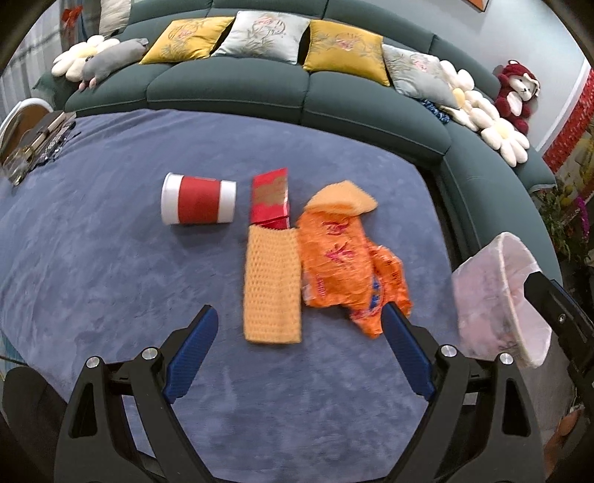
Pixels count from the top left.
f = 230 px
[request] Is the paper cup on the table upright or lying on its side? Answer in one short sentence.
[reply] The paper cup is lying on its side.
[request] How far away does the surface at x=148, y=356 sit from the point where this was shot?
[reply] The distance between the camera and the surface at x=148, y=356 comes out to 6.5 cm.
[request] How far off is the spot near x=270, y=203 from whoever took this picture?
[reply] The camera is separated from the spot near x=270, y=203 by 29.9 cm.
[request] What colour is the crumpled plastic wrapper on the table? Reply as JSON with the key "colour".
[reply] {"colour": "orange"}
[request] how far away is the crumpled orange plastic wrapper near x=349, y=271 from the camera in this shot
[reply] Looking through the camera, the crumpled orange plastic wrapper near x=349, y=271 is about 24.3 cm away.
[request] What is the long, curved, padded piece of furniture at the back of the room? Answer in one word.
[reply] Sofa
